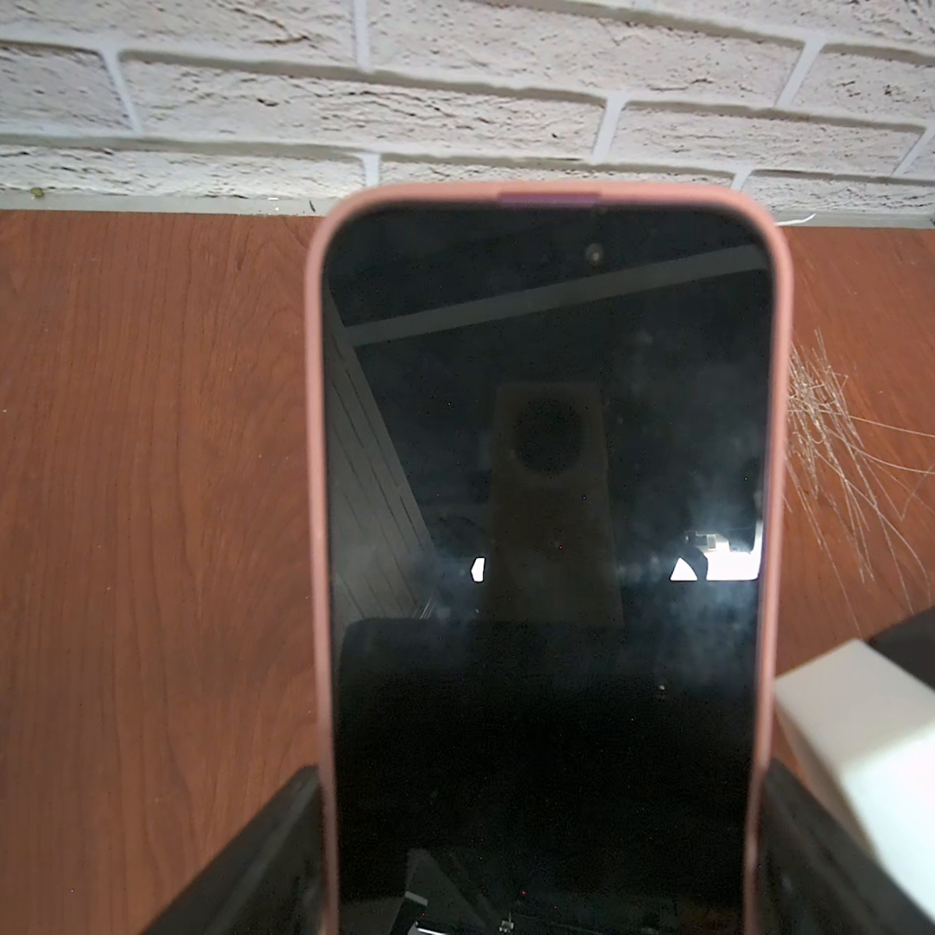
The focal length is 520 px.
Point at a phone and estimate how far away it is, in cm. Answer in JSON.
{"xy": [550, 336], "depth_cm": 8.1}
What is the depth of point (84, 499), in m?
0.246
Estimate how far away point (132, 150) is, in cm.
32.2
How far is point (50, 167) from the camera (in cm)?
31.8
